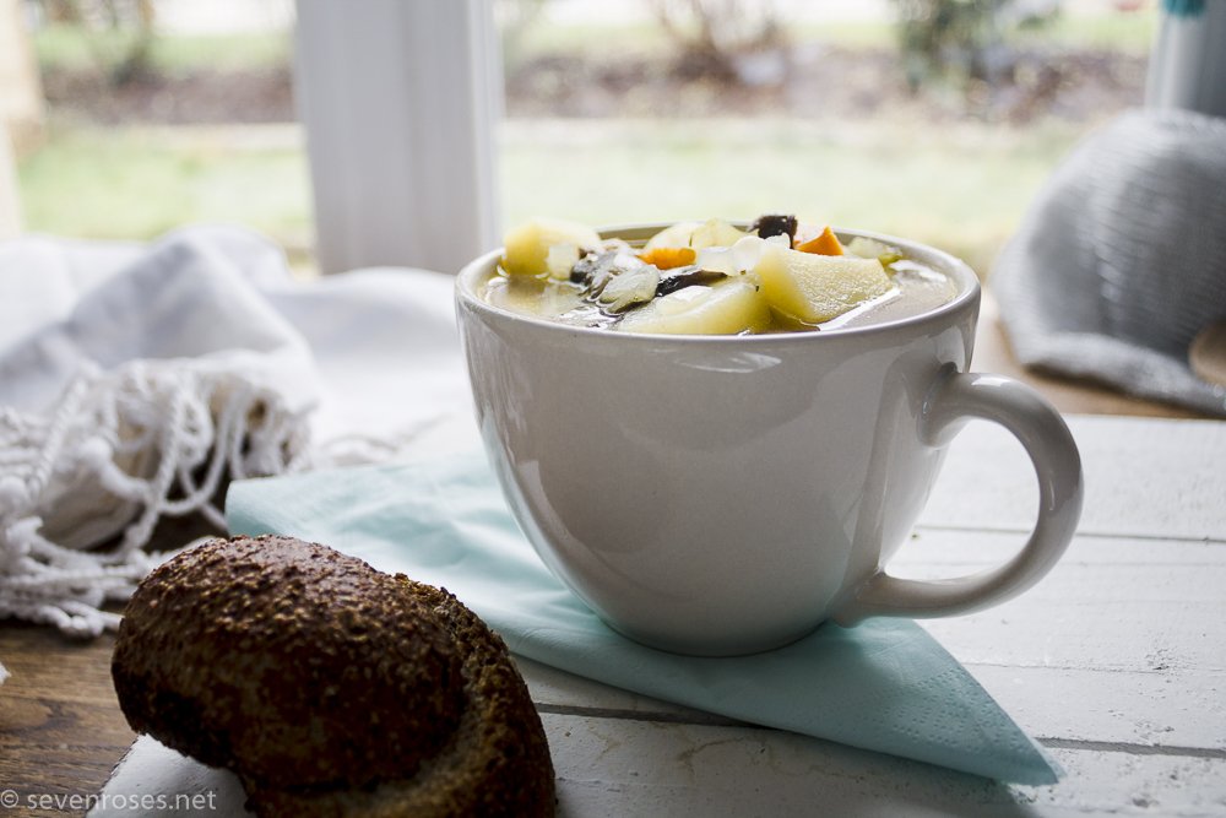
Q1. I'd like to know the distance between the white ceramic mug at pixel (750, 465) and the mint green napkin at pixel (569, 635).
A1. about 2.7 in

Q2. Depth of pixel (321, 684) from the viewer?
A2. about 13.8 in

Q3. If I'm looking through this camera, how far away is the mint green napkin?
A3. about 16.5 in

